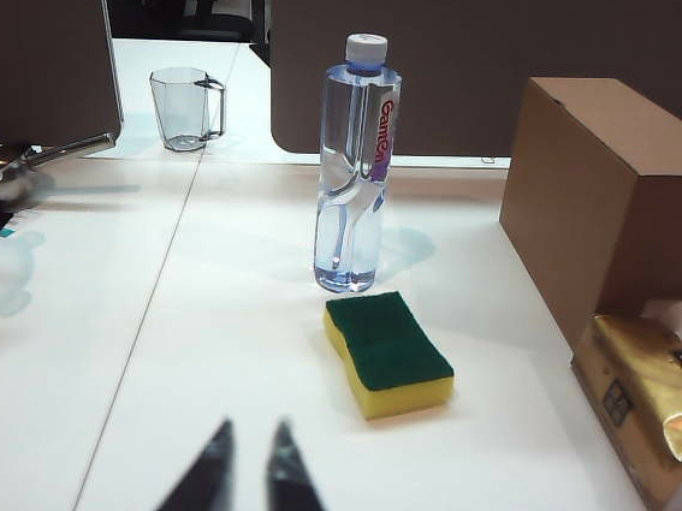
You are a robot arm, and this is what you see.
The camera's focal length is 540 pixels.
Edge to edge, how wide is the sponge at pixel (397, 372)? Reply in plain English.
Roughly 2.8 in.
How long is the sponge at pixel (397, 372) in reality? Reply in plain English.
4.1 in end to end.
